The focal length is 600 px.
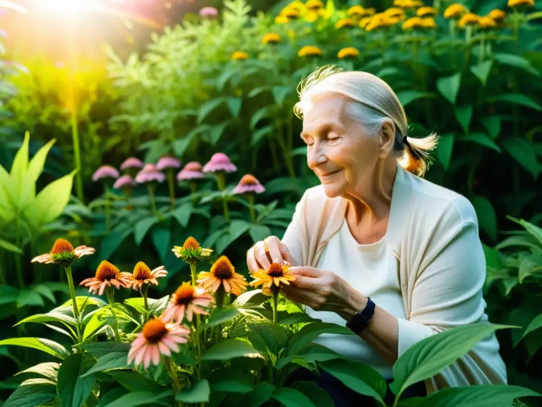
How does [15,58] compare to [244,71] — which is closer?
[244,71]

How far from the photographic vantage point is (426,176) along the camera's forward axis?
9.67 ft

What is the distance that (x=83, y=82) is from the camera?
3880 mm

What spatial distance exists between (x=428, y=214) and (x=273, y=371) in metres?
0.63

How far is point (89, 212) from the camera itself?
292 centimetres

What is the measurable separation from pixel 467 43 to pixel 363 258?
5.30 ft

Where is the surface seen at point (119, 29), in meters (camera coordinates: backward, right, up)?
(-5.07, -1.28, 1.47)

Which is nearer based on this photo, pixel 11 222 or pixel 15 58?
pixel 11 222

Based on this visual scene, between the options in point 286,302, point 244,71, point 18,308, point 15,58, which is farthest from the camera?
point 15,58

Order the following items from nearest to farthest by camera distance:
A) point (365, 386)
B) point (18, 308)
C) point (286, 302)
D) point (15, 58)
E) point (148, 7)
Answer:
point (365, 386) → point (286, 302) → point (18, 308) → point (15, 58) → point (148, 7)

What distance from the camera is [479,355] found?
1.69 meters

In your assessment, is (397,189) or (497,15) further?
(497,15)

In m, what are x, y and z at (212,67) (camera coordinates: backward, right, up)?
(-3.43, -0.34, 0.78)

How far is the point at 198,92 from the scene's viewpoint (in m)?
3.49

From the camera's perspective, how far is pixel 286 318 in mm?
1483

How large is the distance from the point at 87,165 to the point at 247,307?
2.48 metres

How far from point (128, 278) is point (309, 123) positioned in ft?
2.26

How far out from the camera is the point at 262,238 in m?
2.54

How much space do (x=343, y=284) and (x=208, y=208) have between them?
55.4 inches

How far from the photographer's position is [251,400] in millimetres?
1238

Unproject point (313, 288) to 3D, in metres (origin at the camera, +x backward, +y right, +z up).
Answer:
(-1.45, 0.10, -0.21)

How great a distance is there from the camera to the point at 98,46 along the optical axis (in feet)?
15.5

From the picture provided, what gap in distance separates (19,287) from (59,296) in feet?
0.66
